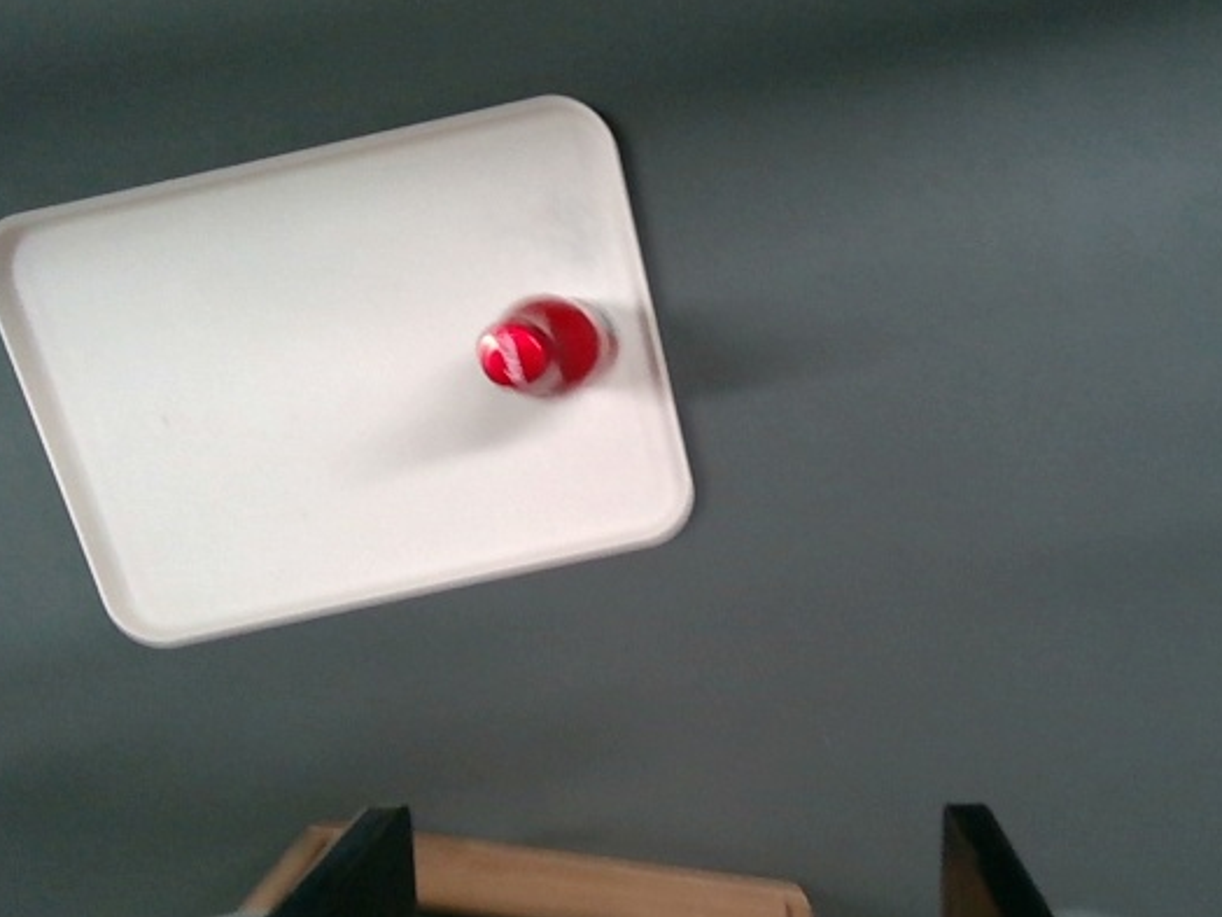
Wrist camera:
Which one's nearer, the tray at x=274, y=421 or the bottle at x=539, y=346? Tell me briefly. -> the bottle
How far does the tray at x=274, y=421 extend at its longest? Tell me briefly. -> Roughly 38.0 centimetres at its longest.
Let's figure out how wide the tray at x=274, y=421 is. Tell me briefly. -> It's about 27.0 centimetres across.
